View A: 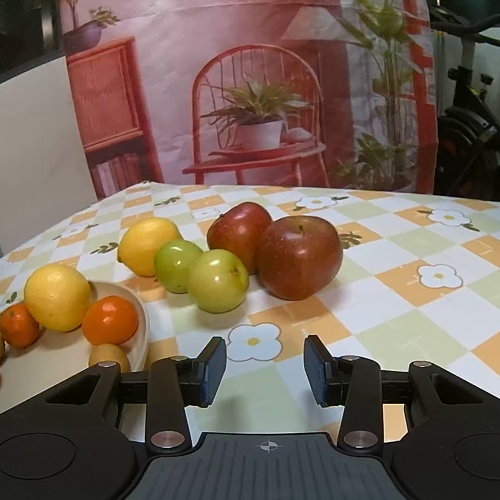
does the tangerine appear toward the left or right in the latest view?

left

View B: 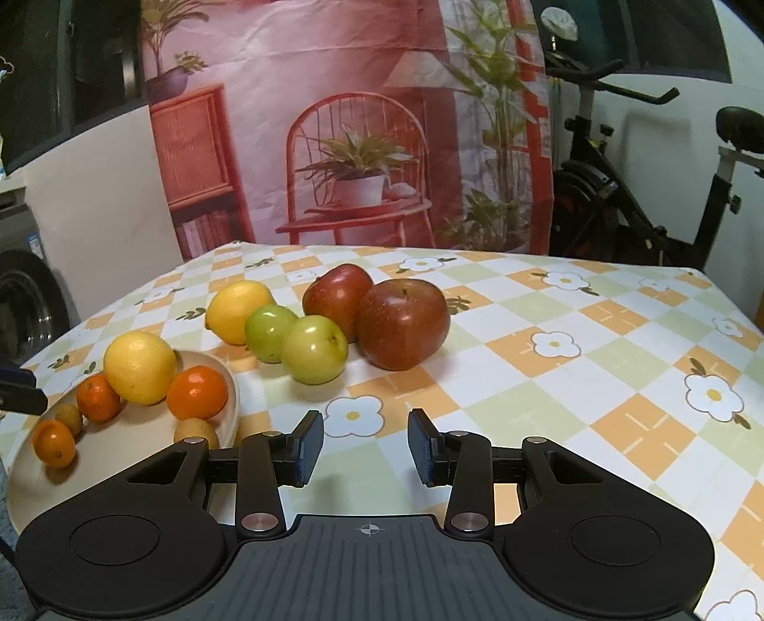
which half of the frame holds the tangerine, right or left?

left

